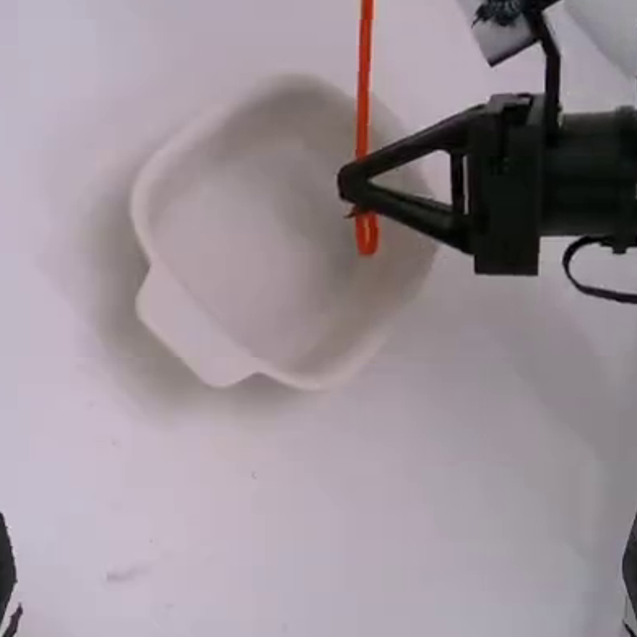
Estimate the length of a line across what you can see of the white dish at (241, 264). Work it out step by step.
Physical size ≈ 15.2 cm
Opposite edges: (194, 122), (344, 377)
Size in pixels = √((344 − 194)² + (377 − 122)²) = 296 px
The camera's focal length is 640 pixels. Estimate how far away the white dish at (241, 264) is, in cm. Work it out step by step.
Distance = focal length × physical size / size in pixels = 640 × 15.2 / 296 = 32.9 cm
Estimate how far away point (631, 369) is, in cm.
53.2
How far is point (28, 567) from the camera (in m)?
0.240
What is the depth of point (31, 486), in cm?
25.2
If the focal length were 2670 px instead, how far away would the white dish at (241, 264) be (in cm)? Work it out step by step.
Distance = focal length × physical size / size in pixels = 2670 × 15.2 / 296 = 137.1 cm
